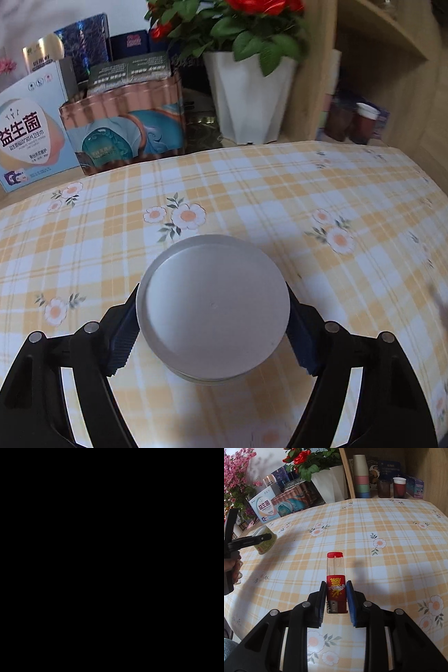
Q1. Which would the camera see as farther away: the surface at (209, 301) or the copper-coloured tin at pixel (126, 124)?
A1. the copper-coloured tin at pixel (126, 124)

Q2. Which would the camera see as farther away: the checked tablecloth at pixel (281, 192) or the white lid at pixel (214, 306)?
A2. the checked tablecloth

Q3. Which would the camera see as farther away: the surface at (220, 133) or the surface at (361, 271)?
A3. the surface at (220, 133)

